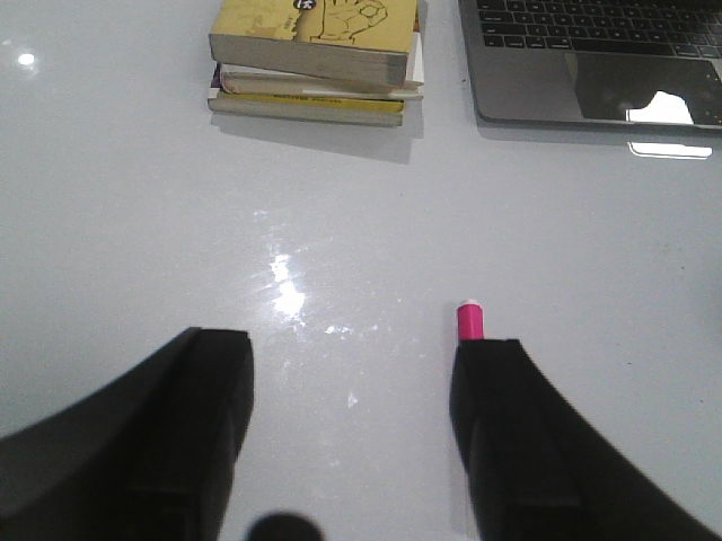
Tell me the distance between the camera and the spot at pixel column 322, row 177. Use centimetres. Leave out the unit. 41.0
I need to know which is nearer the camera, the spot at pixel column 194, row 268 or the spot at pixel column 51, row 462. spot at pixel column 51, row 462
Could you check which is nearer to the camera, the spot at pixel column 436, row 44 or the spot at pixel column 511, row 366? spot at pixel column 511, row 366
Quick one: depth of the spot at pixel column 128, row 19 (centimetres)? Leave out the unit. 49.9
Tell me how far into the scene the spot at pixel column 219, row 340 sits, measured from the camera. Use centimetres. Leave out the unit. 10.9
dist the spot at pixel column 511, row 366 to the spot at pixel column 436, row 44 (centimetres)? Leave out the unit. 45.8
What's the distance between the spot at pixel column 51, row 462 and the spot at pixel column 219, row 340 (centimetres)? Leave out the unit. 4.3
The spot at pixel column 322, row 177 and the spot at pixel column 128, row 19: distance (centimetres)? Leave out the unit. 25.1
